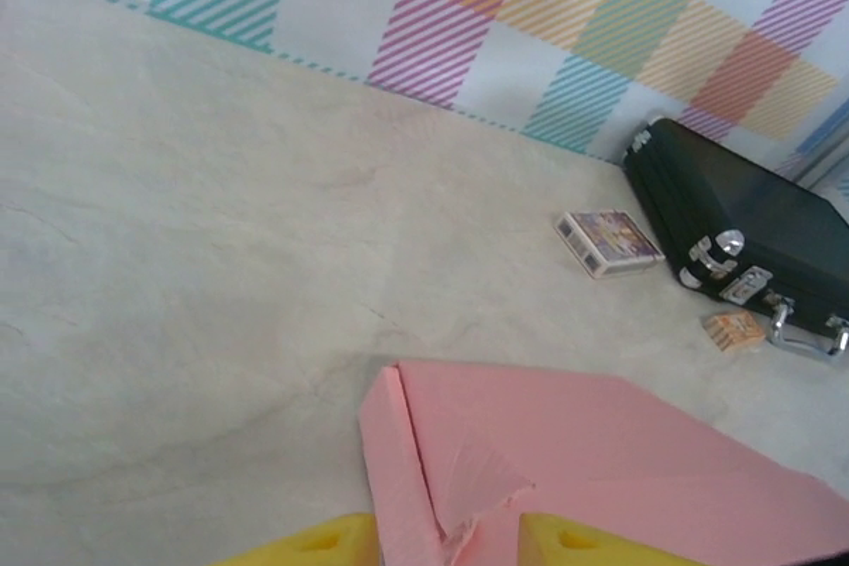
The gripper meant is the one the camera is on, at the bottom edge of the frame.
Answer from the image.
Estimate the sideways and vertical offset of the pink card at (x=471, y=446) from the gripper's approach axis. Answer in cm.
The sideways and vertical offset from the gripper's axis to the pink card at (x=471, y=446) is 0.9 cm to the right and 4.6 cm down.
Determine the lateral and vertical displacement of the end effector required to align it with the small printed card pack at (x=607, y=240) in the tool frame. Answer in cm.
You'd move 13.5 cm to the right and 5.7 cm down.
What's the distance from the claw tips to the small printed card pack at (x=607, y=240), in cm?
My estimate: 40.2 cm.
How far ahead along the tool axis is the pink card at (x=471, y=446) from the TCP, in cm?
Roughly 8.7 cm.
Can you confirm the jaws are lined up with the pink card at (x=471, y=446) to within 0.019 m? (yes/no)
No
